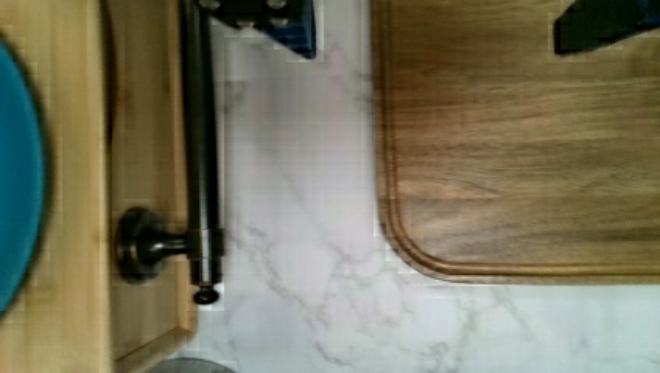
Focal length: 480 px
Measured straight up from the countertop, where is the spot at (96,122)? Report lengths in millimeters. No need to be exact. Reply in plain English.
Relative to the countertop, the height of the spot at (96,122) is 130 millimeters.
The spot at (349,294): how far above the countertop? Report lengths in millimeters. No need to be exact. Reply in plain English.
Relative to the countertop, the height of the spot at (349,294) is 0 millimeters.
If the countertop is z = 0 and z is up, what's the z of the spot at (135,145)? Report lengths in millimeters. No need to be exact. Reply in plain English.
Measured up from the countertop, the spot at (135,145) is at 83 millimeters.
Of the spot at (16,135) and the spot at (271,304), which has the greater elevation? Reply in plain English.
The one that's higher is the spot at (16,135).
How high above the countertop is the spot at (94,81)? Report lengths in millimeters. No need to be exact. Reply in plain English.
Relative to the countertop, the height of the spot at (94,81) is 130 millimeters.
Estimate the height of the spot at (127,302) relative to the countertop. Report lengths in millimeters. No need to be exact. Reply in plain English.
Measured up from the countertop, the spot at (127,302) is at 100 millimeters.
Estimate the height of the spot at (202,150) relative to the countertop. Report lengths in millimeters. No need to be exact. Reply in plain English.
Relative to the countertop, the height of the spot at (202,150) is 89 millimeters.
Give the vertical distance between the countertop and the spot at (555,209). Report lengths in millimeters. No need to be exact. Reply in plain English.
Measured up from the countertop, the spot at (555,209) is at 15 millimeters.
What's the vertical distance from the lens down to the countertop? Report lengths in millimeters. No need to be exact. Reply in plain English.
The lens's height over the countertop is 391 millimeters.
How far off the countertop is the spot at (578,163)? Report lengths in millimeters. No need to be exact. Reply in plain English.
Relative to the countertop, the height of the spot at (578,163) is 16 millimeters.
